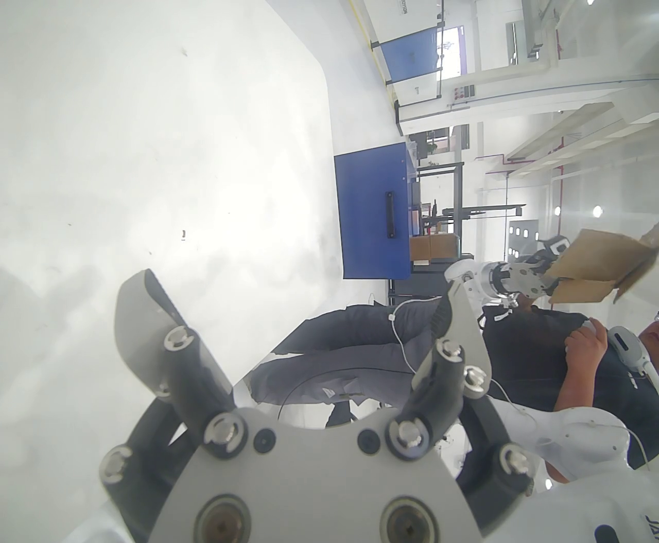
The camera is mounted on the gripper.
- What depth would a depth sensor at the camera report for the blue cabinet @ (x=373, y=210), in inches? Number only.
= 29.0
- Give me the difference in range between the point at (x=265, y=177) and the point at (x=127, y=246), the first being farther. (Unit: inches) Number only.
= 7.5
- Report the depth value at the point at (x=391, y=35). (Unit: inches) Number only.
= 144.3
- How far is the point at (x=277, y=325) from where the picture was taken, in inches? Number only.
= 17.2
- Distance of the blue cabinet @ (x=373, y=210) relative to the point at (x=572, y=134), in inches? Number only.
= 288.1
